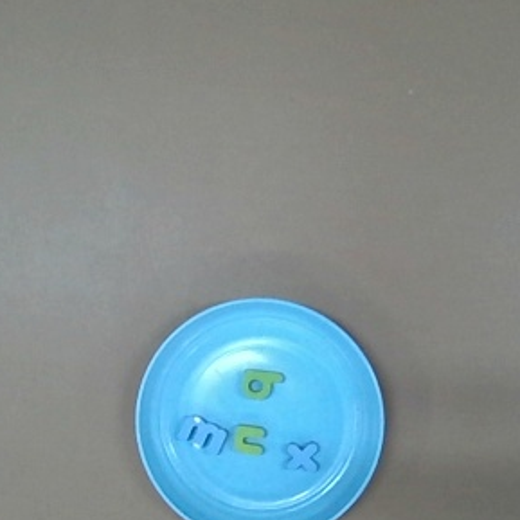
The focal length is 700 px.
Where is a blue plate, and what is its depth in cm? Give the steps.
Position in the image: (260, 398)
Edges: (137, 421), (384, 421)
Size in pixels = 384 - 137 = 247 px
Actual size ≈ 19.8 cm
Distance = focal length * actual size / size in pixels = 700 * 19.8 / 247 = 56.1 cm
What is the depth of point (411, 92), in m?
0.566
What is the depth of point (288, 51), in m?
0.568
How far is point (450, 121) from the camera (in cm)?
56.5
